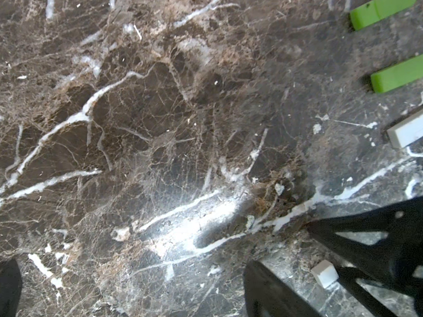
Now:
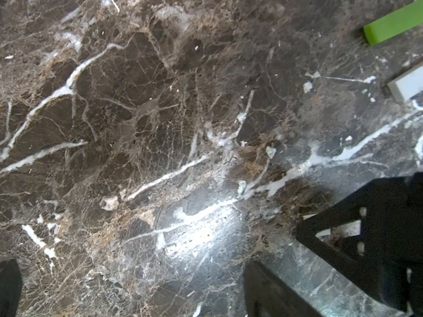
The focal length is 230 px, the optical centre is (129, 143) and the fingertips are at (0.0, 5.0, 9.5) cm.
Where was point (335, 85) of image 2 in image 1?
[342, 128]
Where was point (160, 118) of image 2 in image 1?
[176, 150]
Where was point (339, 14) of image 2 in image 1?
[350, 60]
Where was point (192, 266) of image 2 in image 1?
[199, 297]
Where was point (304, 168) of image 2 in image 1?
[308, 205]
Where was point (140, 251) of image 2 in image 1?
[148, 282]
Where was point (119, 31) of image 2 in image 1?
[140, 60]
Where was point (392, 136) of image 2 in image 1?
[387, 179]
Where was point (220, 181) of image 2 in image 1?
[231, 215]
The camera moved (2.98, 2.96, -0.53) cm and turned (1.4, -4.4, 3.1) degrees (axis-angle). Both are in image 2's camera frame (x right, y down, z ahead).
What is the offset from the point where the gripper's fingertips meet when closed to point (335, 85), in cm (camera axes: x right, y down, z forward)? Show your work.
Match in image 1: (342, 128)
Lens distortion: small
Corrected for the turn = (342, 128) rotated by (-1.4, 4.4, -3.1) degrees = (376, 120)
Parallax in x = 376 - 335 = 41 px
Pixels from centre = 376 - 129 = 247 px
Depth = (focal length * move right - pixels from centre * move ahead) / parallax = (230 * 2.98 - 247 * (-0.53)) / 41 = (685.4 - (-130.91)) / 41 = 816.31 / 41 = 19.9 cm
Right of the camera ≈ 17.9 cm
Down from the camera ≈ -4.8 cm
Offset = (right, down, depth) - fingertips = (17.9, -4.8, 19.9) - (0.0, 5.0, 9.5) = (17.9, -9.8, 10.4) cm
Between the fingers? no
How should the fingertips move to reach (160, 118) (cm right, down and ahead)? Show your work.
Match in image 1: (176, 150)
Lens distortion: small
Corrected for the turn = (176, 150) rotated by (-1.4, 4.4, -3.1) degrees = (195, 153)
Parallax in x = 195 - 160 = 35 px
Pixels from centre = 195 - 129 = 66 px
Depth = (focal length * move right - pixels from centre * move ahead) / parallax = (230 * 2.98 - 66 * (-0.53)) / 35 = (685.4 - (-34.98)) / 35 = 720.38 / 35 = 20.6 cm
Right of the camera ≈ 2.7 cm
Down from the camera ≈ -2.1 cm
Offset = (right, down, depth) - fingertips = (2.7, -2.1, 20.6) - (0.0, 5.0, 9.5) = (2.7, -7.1, 11.1) cm
Between the fingers? no
